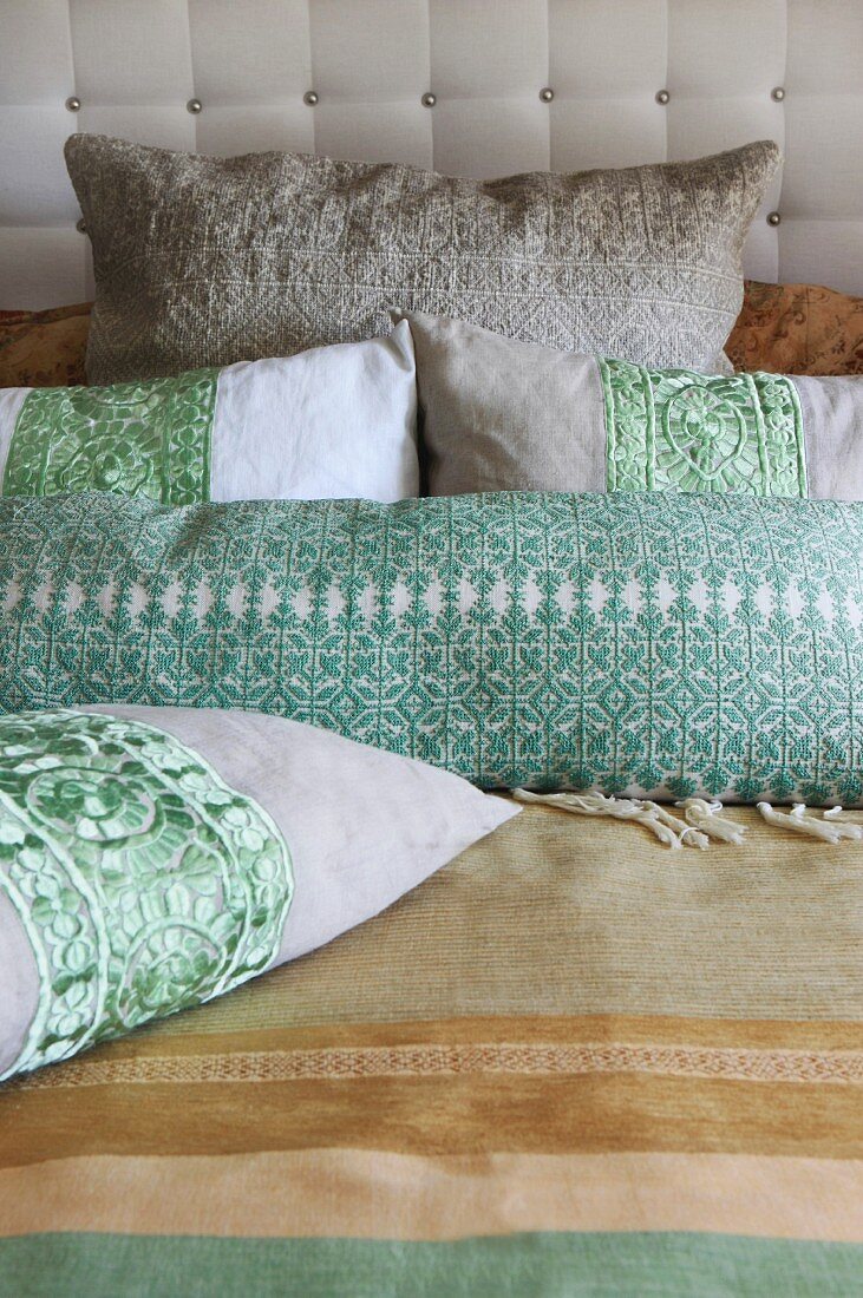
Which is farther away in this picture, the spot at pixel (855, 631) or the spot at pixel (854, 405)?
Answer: spot at pixel (854, 405)
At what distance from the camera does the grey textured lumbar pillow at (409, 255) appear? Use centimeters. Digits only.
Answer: 167
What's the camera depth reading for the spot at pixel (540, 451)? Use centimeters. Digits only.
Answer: 149
